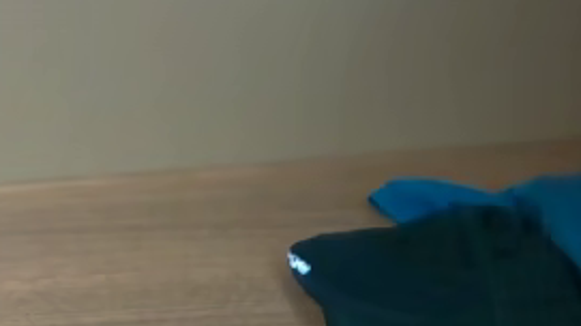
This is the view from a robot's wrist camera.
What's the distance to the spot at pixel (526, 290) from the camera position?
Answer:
Looks like 16.9 in.
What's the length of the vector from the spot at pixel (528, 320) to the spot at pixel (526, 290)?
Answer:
Somewhere around 1.0 in.
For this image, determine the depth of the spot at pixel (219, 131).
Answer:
24.8 in, roughly.
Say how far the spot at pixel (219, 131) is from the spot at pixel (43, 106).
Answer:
Approximately 6.2 in.
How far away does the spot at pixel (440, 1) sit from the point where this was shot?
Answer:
24.7 in.
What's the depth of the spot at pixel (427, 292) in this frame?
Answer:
It's 16.9 in away.
